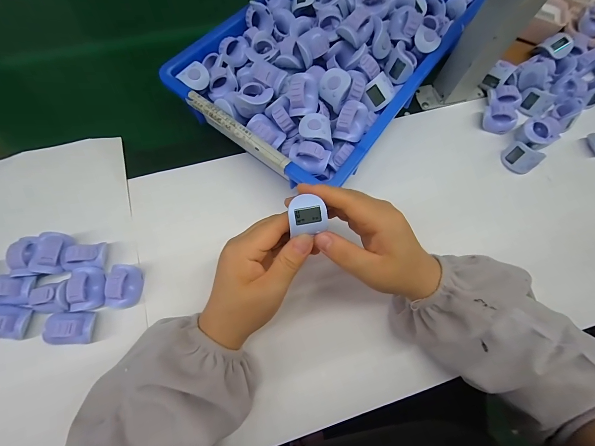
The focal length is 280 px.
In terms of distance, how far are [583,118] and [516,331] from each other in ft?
1.308

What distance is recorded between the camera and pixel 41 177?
344 millimetres

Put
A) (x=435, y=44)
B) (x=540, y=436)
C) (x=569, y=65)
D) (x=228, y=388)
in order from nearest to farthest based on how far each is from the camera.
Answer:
(x=228, y=388), (x=540, y=436), (x=435, y=44), (x=569, y=65)

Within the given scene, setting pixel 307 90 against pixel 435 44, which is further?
pixel 435 44

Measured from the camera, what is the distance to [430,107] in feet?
1.294

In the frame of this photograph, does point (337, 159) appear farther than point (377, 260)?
Yes

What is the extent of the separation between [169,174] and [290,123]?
175mm

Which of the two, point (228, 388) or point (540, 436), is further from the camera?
point (540, 436)

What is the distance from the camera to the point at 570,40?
1.270ft

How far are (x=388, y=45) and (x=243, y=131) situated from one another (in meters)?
0.199

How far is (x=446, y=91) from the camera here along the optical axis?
15.12 inches

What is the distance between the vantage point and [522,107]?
1.294 ft

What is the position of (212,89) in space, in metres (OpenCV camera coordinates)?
(-0.099, -0.157, 0.333)

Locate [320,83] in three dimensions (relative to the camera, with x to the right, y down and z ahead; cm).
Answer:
(2.4, -14.5, 29.4)

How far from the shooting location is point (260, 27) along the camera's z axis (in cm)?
36.5

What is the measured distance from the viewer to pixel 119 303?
0.279 m

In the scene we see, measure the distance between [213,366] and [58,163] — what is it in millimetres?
322

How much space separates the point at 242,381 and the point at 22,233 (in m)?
0.320

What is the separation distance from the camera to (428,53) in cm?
32.6

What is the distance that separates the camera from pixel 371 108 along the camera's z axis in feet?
1.035

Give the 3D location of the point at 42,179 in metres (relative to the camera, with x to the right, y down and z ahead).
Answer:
(-0.309, -0.053, 0.344)

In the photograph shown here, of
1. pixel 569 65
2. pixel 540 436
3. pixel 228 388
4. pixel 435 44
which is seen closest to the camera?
pixel 228 388

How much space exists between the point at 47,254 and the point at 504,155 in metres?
0.534
